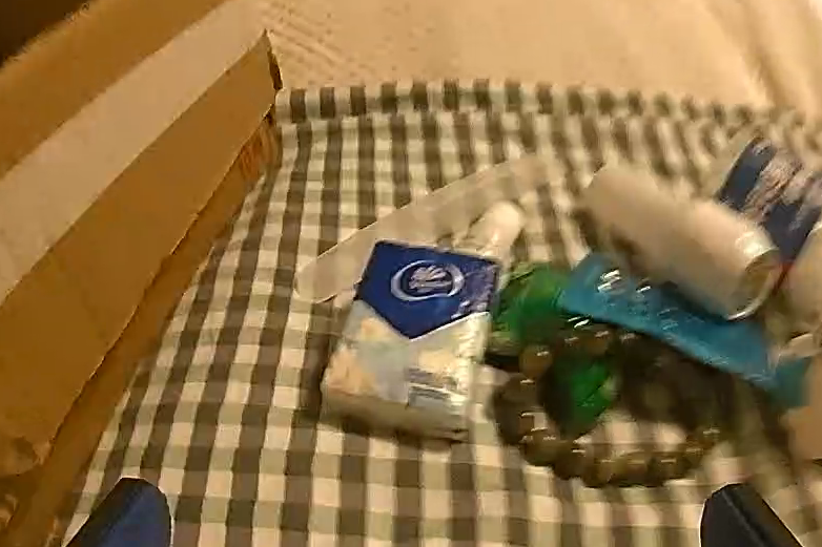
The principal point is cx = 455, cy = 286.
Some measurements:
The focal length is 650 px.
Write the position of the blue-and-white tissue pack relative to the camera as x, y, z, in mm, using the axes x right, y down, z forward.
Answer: (-10, 23, 221)
